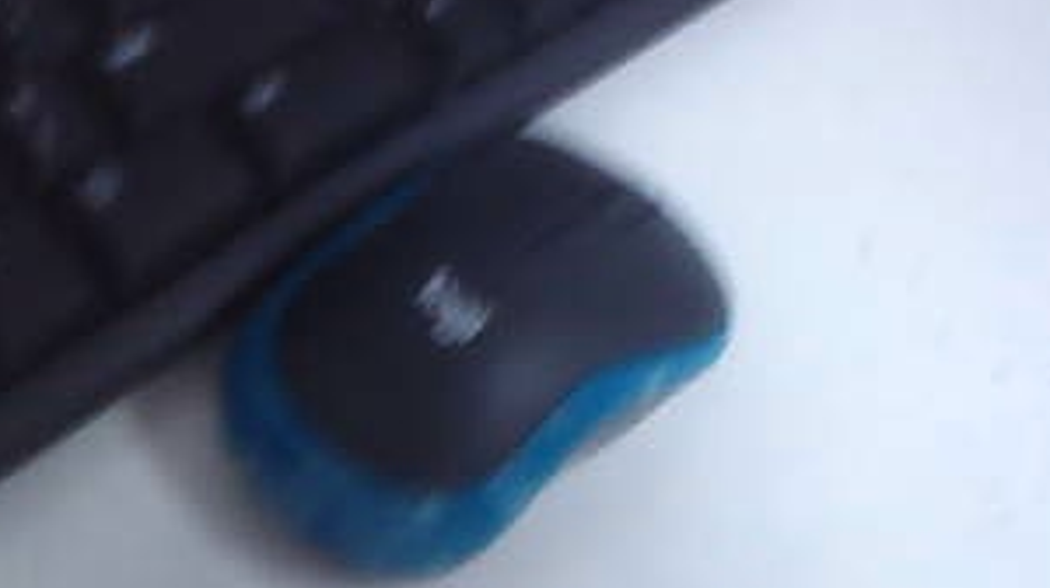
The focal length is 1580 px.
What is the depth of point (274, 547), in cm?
25.9
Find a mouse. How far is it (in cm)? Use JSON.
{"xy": [512, 302], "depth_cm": 24.6}
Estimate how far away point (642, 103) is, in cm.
32.2
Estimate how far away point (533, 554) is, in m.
0.27
